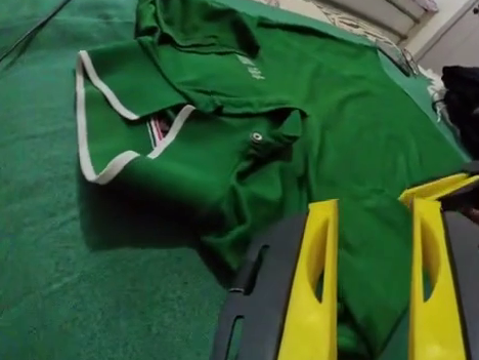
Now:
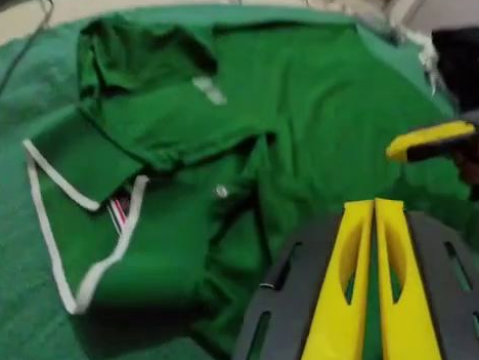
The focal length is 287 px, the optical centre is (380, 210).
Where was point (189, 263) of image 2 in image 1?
[217, 180]
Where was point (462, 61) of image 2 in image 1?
[466, 97]
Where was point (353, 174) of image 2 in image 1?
[368, 165]
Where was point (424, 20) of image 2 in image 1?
[435, 58]
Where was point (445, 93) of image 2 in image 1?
[449, 124]
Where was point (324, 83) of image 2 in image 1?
[346, 87]
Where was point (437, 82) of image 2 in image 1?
[442, 113]
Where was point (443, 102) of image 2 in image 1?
[447, 130]
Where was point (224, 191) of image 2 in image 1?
[260, 137]
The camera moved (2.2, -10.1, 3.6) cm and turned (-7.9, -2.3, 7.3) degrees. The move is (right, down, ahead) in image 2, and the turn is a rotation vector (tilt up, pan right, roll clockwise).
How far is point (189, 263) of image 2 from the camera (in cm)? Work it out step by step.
Same point in image 1: (217, 180)
Lens distortion: too large to triangulate
Depth ≈ 24.8 cm
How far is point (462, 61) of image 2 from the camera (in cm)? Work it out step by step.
Same point in image 1: (466, 97)
Lens distortion: too large to triangulate
Depth ≈ 96.4 cm
